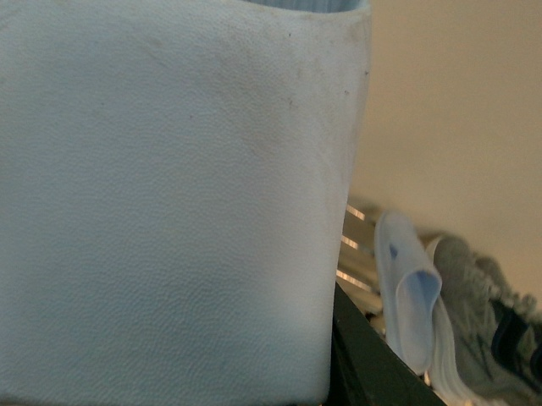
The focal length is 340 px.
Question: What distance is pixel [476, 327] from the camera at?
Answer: 45.8 centimeters.

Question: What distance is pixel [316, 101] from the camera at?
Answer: 6.6 centimeters.

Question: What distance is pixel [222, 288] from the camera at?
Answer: 6.0 centimeters.

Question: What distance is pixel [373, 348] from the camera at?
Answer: 6.7 centimeters.

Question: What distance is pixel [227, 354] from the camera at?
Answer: 5.9 centimeters.

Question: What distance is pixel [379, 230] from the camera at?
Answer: 52.4 centimeters.

